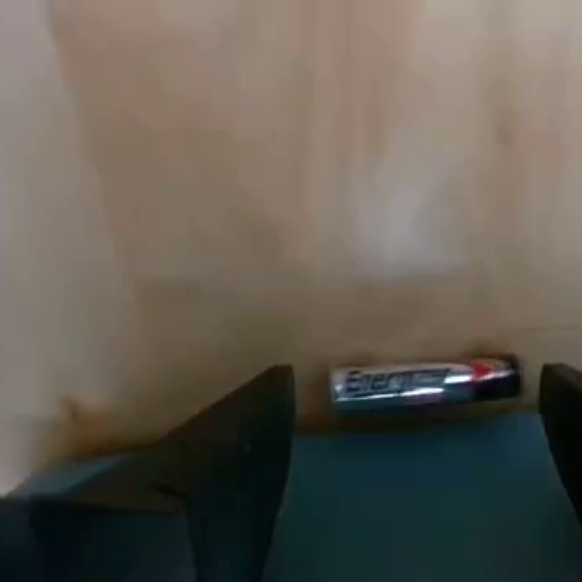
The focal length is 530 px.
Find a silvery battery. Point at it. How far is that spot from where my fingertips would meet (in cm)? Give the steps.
Where the fingertips would meet: at (422, 384), depth: about 10.9 cm
Silvery battery: at (419, 383), depth: about 11.9 cm
Forward = object depth - fingertip depth = 11.9 - 10.9 = 1.0 cm
Right of the fingertips: about 0.0 cm
Down from the fingertips: about 0.2 cm
Distance = sqrt(forward^2 + right^2 + down^2) = sqrt(1.0^2 + 0.0^2 + 0.2^2) = 1.0 cm
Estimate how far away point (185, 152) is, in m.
0.089
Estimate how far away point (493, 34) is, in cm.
8.4
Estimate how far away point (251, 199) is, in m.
0.095
